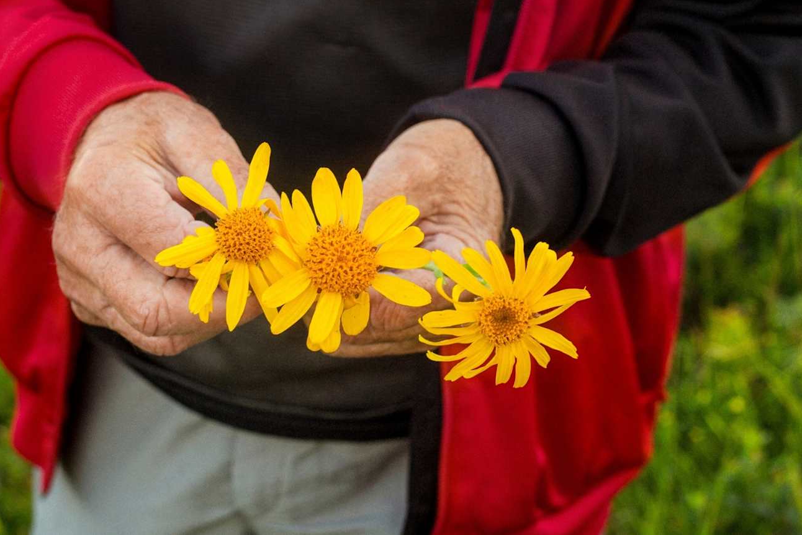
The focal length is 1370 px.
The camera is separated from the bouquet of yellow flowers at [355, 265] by 0.586 metres.
